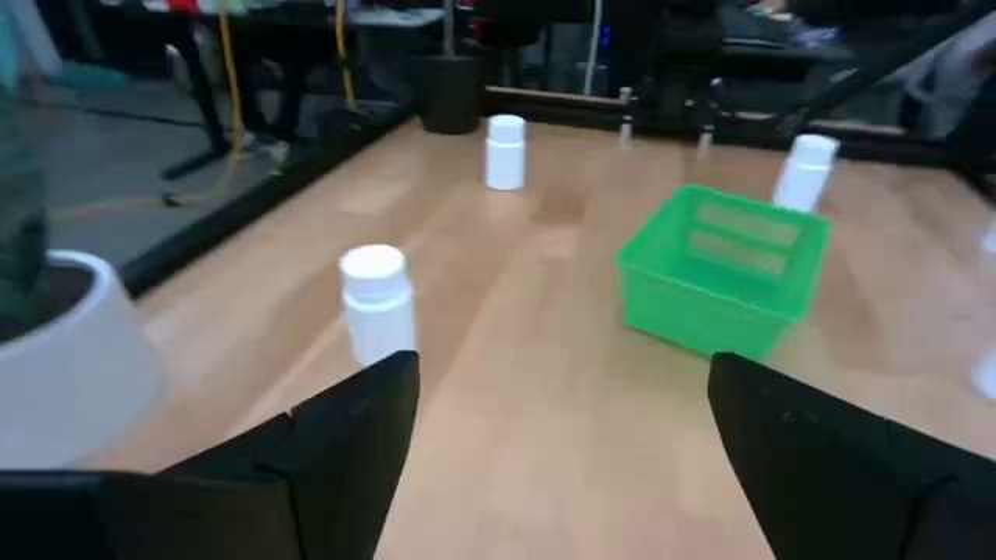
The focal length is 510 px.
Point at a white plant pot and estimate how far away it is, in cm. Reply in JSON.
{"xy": [81, 366], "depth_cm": 23.8}
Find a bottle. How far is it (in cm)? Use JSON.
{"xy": [378, 304], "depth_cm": 28.3}
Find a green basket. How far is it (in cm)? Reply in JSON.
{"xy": [721, 262], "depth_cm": 42.1}
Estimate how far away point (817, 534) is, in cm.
7.3
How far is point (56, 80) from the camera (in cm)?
399.5
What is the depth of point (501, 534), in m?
0.23
